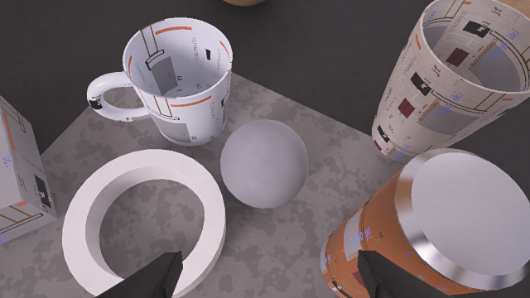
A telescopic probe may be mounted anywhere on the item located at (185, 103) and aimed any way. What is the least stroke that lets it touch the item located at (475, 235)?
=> 0.114m
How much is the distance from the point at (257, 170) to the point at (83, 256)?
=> 0.120m
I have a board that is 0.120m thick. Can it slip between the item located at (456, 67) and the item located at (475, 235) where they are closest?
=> no
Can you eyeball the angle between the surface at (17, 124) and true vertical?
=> 0°
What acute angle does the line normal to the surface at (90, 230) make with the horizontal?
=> 0°
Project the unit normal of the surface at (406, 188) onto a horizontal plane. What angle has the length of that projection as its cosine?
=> 45°
